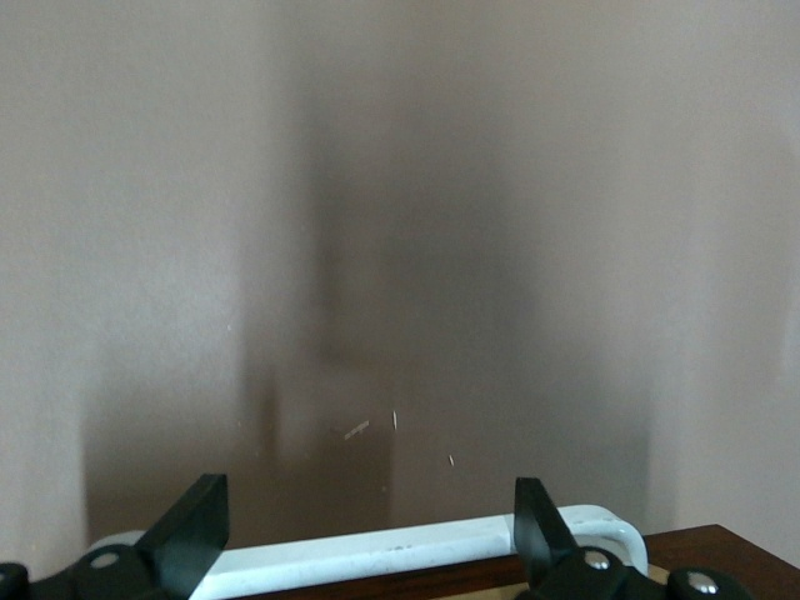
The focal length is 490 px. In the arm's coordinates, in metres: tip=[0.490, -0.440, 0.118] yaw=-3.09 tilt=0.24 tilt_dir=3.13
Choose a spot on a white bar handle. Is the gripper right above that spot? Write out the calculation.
White bar handle: pixel (413, 550)
Going straight down, the gripper lands at: (334, 389)
Gap right in the picture ≈ 0.011 m
Gap up in the picture ≈ -0.018 m
Picture right, in the arm's axes = (cos(yaw), sin(yaw)) = (cos(-3.09), sin(-3.09)) = (-0.999, -0.052)
Picture up, in the arm's axes = (-sin(yaw), cos(yaw)) = (0.052, -0.999)
Move = gap right · picture right + gap up · picture up = 0.011 · (-0.999, -0.052) + (-0.018) · (0.052, -0.999) = (-0.012, 0.017) m
New position = tip + move = (0.490, -0.440) + (-0.012, 0.017) = (0.478, -0.423) m
Length of the move = √((-0.012)² + 0.017²) = 0.021 m
Lined up (within 0.02 m)? 0.021 ≥ 0.02, so no
